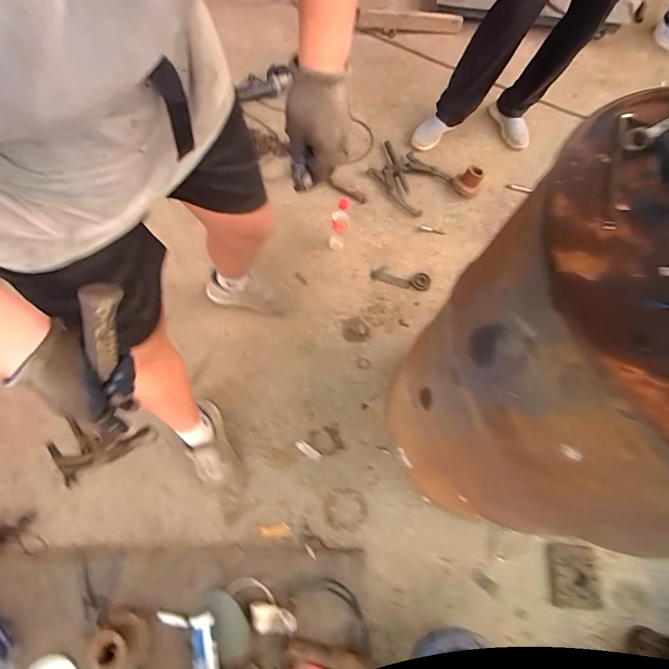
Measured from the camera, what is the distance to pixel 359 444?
117.0cm

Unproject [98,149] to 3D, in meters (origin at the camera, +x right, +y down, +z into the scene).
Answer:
(-0.251, -0.197, 0.396)

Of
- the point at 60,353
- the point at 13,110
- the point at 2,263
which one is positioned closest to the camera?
the point at 13,110

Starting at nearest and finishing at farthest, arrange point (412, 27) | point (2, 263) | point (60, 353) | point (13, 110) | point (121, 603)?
point (13, 110), point (60, 353), point (2, 263), point (121, 603), point (412, 27)

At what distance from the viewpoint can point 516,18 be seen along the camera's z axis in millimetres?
1261

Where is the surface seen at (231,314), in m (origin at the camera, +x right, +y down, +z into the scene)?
(-0.354, -0.069, 1.280)

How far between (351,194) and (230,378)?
870mm

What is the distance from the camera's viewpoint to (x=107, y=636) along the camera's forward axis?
889 mm

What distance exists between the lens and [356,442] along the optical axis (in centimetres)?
117.4

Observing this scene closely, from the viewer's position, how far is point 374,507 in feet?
3.628

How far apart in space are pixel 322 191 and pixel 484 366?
3.817 ft

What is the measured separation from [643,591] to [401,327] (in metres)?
1.019

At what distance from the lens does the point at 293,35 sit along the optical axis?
2175 mm

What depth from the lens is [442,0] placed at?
1983 millimetres

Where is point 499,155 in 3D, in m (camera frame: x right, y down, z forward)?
(0.745, -0.806, 1.677)

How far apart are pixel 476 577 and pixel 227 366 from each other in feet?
3.184

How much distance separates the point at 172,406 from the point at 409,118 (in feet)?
5.140

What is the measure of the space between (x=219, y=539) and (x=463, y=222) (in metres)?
1.410

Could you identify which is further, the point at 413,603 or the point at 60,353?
the point at 413,603

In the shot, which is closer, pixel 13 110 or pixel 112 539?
pixel 13 110

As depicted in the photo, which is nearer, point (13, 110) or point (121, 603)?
point (13, 110)

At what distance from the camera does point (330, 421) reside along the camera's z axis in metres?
1.191

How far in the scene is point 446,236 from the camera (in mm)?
1503
